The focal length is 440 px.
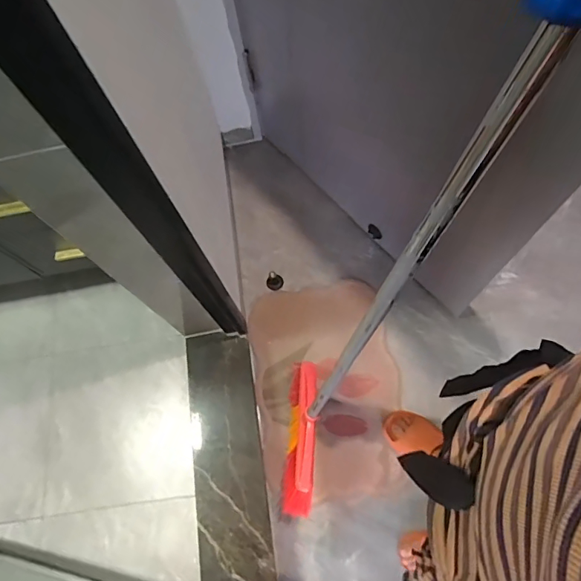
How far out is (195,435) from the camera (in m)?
1.094

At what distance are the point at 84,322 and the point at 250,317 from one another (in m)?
0.464

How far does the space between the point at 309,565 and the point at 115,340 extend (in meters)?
0.745

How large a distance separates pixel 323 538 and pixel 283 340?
0.499 meters

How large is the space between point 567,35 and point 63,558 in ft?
4.056

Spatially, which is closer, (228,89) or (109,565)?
(109,565)

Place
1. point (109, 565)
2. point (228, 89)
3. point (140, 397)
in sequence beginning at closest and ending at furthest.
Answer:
point (109, 565)
point (140, 397)
point (228, 89)

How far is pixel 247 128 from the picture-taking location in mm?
1449

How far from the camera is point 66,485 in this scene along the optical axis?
1.090 metres

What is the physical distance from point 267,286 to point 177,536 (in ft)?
2.228

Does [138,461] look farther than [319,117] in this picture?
No

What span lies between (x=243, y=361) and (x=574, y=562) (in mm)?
1031

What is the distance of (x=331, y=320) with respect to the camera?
4.200 feet

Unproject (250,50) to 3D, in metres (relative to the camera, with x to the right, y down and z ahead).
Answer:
(-0.108, -0.649, 1.176)

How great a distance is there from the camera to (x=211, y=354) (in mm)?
1156

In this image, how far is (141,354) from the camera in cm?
120.9

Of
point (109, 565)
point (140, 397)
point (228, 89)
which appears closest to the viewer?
point (109, 565)

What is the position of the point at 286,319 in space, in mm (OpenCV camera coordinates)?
(-13, 82, 1292)

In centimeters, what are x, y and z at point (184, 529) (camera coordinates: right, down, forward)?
(-24.4, 54.8, 102.3)

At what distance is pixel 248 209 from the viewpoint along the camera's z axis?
1.395 metres

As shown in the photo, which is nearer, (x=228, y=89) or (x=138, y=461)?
(x=138, y=461)

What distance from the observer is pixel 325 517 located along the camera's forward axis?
1.100 m

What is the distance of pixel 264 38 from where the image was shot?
114.3 cm
